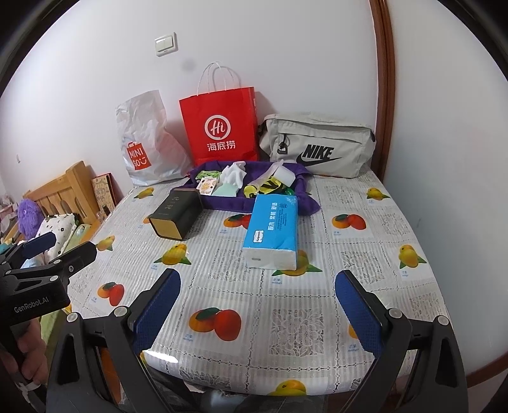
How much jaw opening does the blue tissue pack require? 0.086m.
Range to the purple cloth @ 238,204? 0.464m.
